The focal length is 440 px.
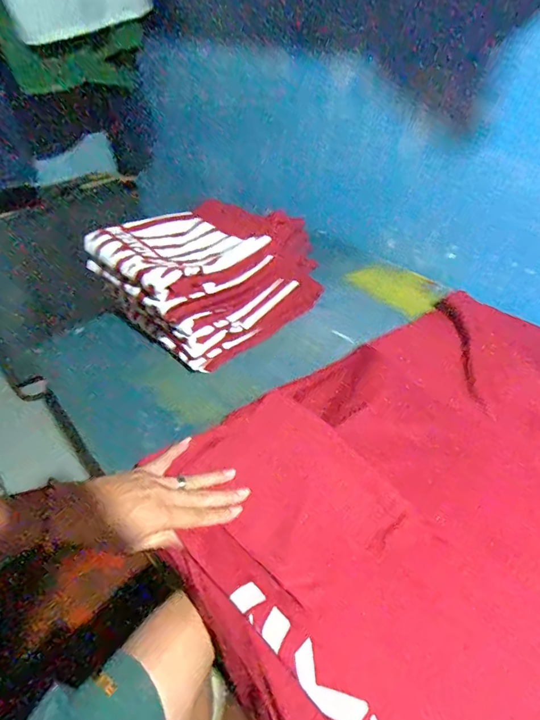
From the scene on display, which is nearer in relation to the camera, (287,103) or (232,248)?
(232,248)

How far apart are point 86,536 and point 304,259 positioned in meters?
0.523

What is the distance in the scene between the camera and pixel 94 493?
1.403ft

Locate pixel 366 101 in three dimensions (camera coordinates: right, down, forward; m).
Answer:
(0.160, -0.428, 0.727)

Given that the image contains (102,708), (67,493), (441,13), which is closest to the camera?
(67,493)

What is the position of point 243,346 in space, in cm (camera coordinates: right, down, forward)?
(-4.3, -2.3, 71.4)

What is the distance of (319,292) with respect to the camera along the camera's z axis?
780 mm

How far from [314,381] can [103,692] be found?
0.472 m

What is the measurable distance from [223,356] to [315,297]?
0.205 metres

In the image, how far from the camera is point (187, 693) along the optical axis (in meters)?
0.564

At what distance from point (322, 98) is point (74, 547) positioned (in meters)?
0.732

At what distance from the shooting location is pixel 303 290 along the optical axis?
2.470 feet

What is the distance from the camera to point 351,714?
36.7 cm

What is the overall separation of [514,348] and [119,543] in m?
0.590

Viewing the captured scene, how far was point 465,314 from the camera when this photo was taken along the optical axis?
0.695m

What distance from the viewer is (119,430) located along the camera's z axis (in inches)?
29.61

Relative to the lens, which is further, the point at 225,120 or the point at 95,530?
the point at 225,120

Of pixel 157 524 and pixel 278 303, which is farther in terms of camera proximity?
pixel 278 303

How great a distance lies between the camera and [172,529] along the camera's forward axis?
464 mm

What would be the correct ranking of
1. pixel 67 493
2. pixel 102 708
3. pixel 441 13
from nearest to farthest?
pixel 67 493, pixel 102 708, pixel 441 13

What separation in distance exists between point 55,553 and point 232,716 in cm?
78.7

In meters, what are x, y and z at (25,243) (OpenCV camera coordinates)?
(-0.301, -0.144, 0.542)

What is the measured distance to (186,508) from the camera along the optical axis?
47.9cm
